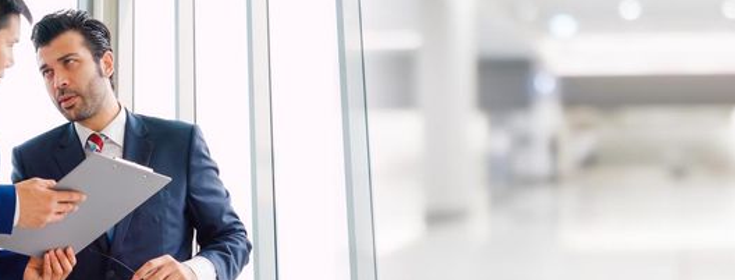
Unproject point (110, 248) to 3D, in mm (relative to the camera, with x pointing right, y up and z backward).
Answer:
(-586, -248, -2115)

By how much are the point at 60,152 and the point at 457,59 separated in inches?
38.3

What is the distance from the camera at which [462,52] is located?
1968mm

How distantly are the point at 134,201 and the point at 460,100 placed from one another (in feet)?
2.31

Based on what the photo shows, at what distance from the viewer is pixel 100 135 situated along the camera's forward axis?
87.5 inches

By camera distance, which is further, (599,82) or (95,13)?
(95,13)

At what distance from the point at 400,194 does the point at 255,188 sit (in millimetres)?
1400

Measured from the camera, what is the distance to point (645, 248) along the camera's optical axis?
1644 millimetres

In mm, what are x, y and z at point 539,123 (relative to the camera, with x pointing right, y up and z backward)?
(325, 32, -1750)

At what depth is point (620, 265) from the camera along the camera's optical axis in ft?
5.50

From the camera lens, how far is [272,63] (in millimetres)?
3802

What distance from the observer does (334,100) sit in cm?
342

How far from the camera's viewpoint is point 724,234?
154cm

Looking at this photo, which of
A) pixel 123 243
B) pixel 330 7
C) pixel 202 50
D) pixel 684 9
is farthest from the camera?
pixel 202 50

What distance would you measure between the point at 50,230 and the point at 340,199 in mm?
1425

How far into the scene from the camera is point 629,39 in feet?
5.34

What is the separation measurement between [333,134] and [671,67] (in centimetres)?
196

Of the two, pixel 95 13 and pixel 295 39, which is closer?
pixel 295 39

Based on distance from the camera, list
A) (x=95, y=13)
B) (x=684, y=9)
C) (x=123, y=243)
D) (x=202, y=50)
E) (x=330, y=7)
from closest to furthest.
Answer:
(x=684, y=9) < (x=123, y=243) < (x=330, y=7) < (x=202, y=50) < (x=95, y=13)

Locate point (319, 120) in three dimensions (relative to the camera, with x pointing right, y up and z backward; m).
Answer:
(-0.18, 0.07, -3.57)

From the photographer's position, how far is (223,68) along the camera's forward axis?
432cm

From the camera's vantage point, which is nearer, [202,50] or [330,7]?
[330,7]

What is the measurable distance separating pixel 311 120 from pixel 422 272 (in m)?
1.58
